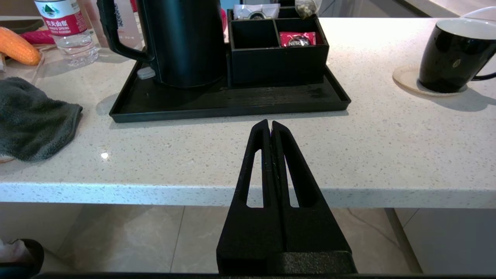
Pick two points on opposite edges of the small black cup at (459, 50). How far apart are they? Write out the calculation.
Actual span ≈ 11.7 cm
Endpoints: (450, 92), (467, 18)
Apparent span = √((467 − 450)² + (92 − 18)²) = 76 px
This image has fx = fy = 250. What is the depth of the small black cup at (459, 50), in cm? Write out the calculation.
Depth = focal length × actual span / apparent span = 250 × 11.7 / 76 = 38.5 cm
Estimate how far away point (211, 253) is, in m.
1.087
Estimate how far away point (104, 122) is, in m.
0.377
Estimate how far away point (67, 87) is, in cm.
44.6
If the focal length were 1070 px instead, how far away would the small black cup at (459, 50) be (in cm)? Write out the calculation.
Depth = focal length × actual span / apparent span = 1070 × 11.7 / 76 = 164.7 cm
